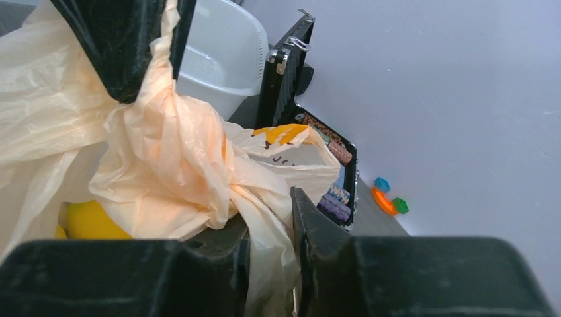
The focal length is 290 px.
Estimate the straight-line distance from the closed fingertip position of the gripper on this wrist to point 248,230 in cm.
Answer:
5.2

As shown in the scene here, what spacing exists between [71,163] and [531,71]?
0.728m

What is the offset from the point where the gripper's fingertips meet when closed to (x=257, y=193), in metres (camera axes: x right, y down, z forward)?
(-0.006, -0.004, -0.042)

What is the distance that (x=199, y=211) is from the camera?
98 mm

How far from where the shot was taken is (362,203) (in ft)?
2.271

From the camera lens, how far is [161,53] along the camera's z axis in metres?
0.086

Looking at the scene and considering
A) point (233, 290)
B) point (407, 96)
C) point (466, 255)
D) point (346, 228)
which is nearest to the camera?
point (466, 255)

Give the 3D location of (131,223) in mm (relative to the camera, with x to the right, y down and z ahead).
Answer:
(-52, 22, 98)

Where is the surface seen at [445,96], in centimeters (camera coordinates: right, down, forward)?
(36.4, -14.0, 63.3)

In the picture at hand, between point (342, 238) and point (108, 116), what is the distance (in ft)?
0.277

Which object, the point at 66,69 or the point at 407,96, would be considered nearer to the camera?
the point at 66,69

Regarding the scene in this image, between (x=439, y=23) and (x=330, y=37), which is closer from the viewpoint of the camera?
(x=439, y=23)

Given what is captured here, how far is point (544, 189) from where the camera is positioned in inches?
22.50

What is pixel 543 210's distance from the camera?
0.579m

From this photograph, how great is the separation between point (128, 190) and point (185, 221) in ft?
0.078

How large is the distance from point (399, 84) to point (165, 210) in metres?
0.695

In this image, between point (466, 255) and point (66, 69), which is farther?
point (66, 69)

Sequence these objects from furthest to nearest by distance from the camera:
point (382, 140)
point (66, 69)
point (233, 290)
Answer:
point (382, 140), point (66, 69), point (233, 290)

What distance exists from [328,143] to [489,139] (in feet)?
1.118

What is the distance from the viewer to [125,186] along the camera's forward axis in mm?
100

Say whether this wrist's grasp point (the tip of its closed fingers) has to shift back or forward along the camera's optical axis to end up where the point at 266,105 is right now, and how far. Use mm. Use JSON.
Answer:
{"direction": "forward", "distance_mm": 280}

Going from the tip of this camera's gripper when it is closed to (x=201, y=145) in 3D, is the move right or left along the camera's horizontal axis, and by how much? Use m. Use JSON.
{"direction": "left", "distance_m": 0.023}

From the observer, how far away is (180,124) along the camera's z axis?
0.292ft

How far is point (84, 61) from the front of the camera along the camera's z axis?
0.101m

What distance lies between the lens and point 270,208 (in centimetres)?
10.7

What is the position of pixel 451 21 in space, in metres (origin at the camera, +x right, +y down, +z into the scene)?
(0.357, -0.291, 0.596)

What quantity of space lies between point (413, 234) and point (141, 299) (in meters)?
0.801
